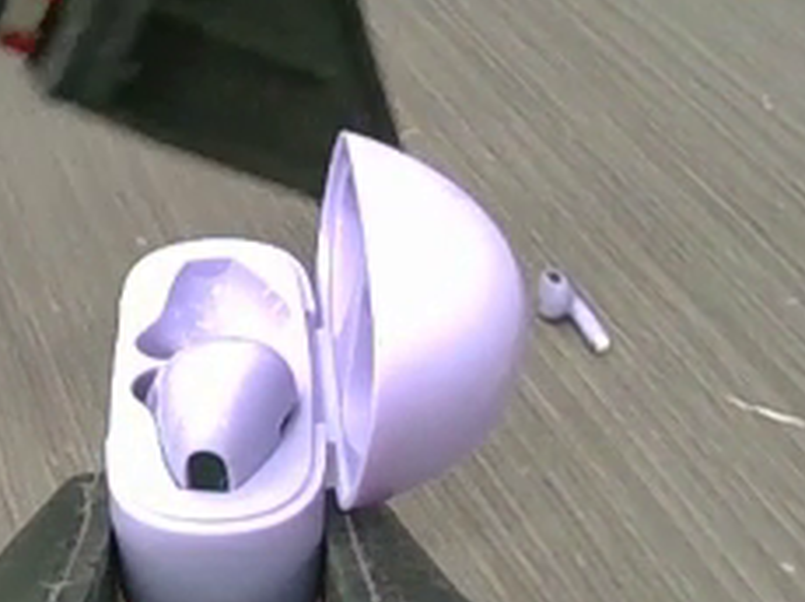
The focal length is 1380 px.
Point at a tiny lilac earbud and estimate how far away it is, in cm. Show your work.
Location: (225, 400)
Edge pixels: (204, 341), (250, 477)
Apparent size = sqrt((250 - 204)**2 + (477 - 341)**2) = 144 px
Physical size ~ 1.4 cm
Depth = focal length * physical size / apparent size = 1380 * 1.4 / 144 = 13.4 cm
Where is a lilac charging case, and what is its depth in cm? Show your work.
Location: (404, 334)
Edge pixels: (120, 549), (462, 194)
Apparent size = sqrt((462 - 120)**2 + (549 - 194)**2) = 493 px
Physical size ~ 4.7 cm
Depth = focal length * physical size / apparent size = 1380 * 4.7 / 493 = 13.2 cm
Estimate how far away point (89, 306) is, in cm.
47.7
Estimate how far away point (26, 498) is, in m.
0.412
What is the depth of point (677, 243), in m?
0.485
